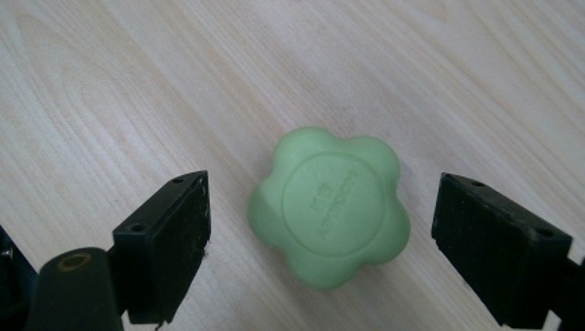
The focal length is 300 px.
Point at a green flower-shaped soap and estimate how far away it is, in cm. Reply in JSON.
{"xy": [327, 213], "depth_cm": 11.2}
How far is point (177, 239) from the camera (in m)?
0.07
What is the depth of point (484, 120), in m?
0.15
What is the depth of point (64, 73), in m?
0.15
